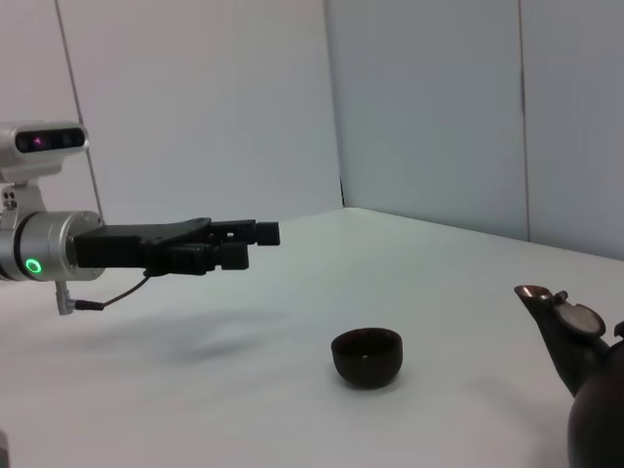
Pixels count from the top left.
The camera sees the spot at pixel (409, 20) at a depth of 795 millimetres.
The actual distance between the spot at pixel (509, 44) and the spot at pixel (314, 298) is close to 364 millimetres.
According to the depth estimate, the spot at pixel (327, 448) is 350 millimetres from the camera.
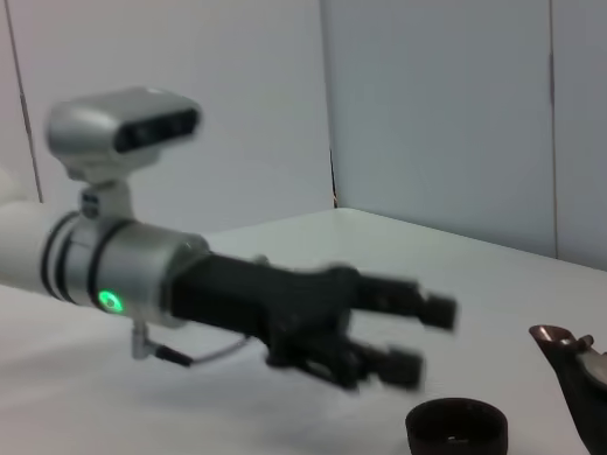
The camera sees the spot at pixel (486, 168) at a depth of 766 millimetres.
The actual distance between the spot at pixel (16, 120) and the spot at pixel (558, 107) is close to 571 millimetres.
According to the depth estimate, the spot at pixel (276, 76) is 934 millimetres from the camera.
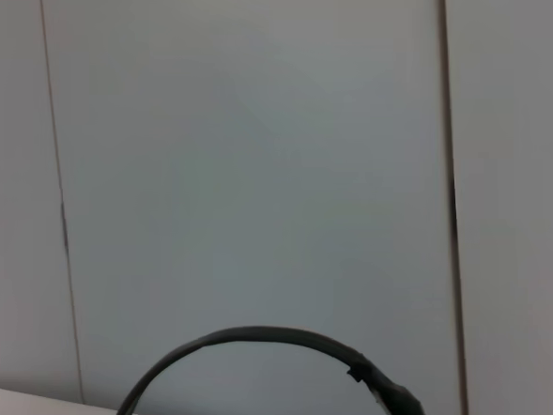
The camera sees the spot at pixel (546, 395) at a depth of 376 millimetres.
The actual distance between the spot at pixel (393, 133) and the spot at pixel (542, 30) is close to 112 millimetres.
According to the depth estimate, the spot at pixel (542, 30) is 351 millimetres from the camera.
